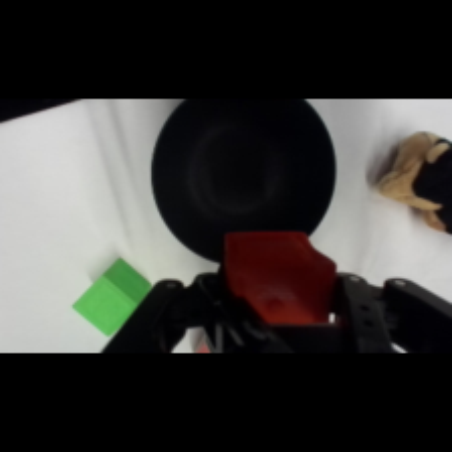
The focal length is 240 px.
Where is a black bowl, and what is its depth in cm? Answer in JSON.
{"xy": [220, 166], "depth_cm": 28.4}
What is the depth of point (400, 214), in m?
0.301
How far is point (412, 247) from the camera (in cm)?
31.0
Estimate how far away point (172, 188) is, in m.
0.260
